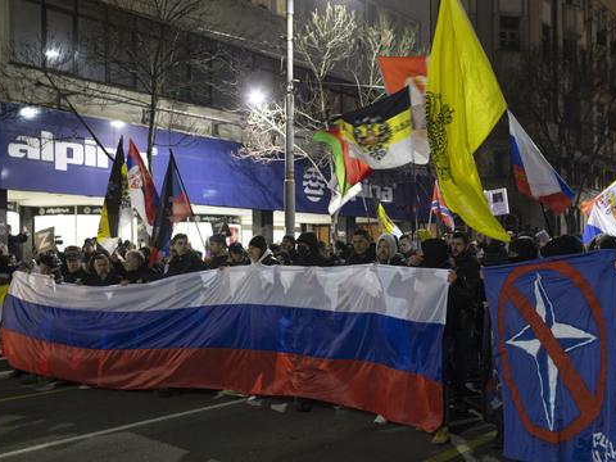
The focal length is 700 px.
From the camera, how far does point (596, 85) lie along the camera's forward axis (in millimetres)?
29400

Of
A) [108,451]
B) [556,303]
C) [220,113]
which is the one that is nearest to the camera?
[556,303]

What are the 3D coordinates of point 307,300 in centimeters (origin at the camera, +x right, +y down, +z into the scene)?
(-1, 75, 752)

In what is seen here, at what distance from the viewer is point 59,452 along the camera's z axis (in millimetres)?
6101

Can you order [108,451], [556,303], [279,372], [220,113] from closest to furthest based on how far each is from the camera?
[556,303]
[108,451]
[279,372]
[220,113]

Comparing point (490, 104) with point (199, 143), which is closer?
point (490, 104)

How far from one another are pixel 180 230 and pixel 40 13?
8124mm

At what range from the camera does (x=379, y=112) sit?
8256 millimetres

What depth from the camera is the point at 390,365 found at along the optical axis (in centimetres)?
666

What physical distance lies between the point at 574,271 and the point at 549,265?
195 millimetres

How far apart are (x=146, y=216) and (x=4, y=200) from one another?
8.00 metres

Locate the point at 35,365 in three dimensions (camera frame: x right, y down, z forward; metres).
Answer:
(-3.68, 1.81, 9.63)

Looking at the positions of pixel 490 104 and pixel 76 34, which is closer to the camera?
pixel 490 104

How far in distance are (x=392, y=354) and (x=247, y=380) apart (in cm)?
200

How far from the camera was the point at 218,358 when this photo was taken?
8098mm

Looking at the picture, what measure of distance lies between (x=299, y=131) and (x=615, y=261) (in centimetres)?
2093

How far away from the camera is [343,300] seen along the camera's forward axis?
284 inches

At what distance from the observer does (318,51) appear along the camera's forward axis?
79.5 ft

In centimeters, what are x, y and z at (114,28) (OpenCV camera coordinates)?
(-504, -528, 1857)

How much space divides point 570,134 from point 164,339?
90.0 ft

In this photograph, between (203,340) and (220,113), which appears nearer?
(203,340)

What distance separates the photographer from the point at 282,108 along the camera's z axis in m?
23.4

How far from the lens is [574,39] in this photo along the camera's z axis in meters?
42.9
